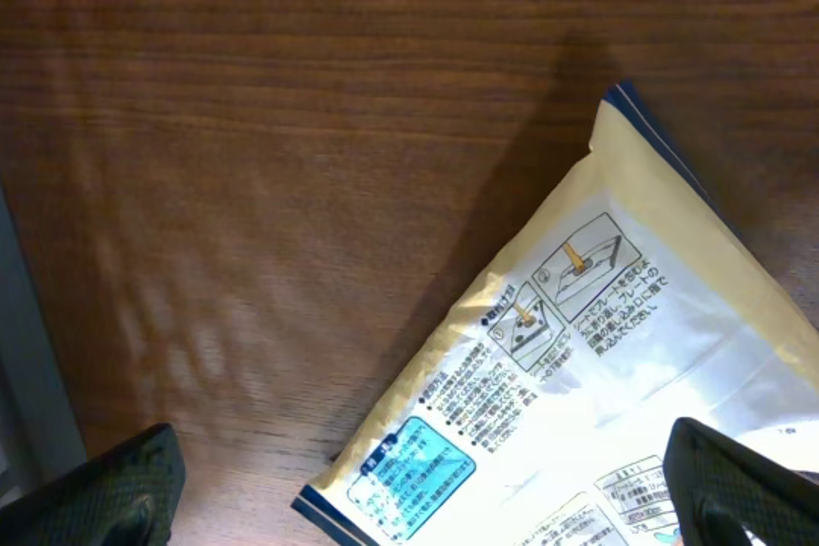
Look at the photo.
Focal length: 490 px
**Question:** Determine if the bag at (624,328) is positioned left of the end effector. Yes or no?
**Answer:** no

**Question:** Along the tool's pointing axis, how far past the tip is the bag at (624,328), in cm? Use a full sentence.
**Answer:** Projected onto the approach axis, the distance from the fingertips to the bag at (624,328) comes to 4.4 centimeters.

